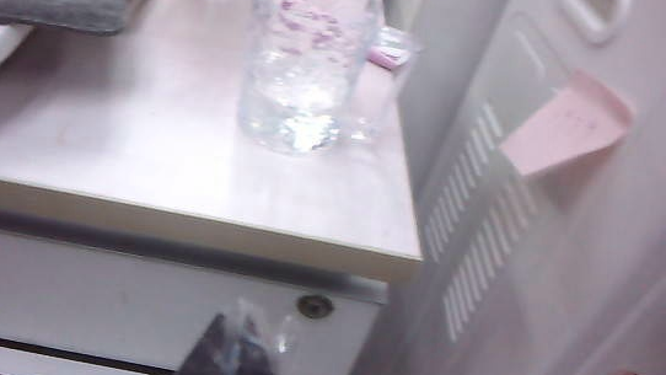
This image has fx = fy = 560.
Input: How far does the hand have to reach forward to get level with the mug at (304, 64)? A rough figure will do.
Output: 23 cm
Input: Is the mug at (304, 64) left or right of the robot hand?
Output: right
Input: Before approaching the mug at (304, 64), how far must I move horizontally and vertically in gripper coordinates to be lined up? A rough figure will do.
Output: 2 cm to the right / 5 cm down
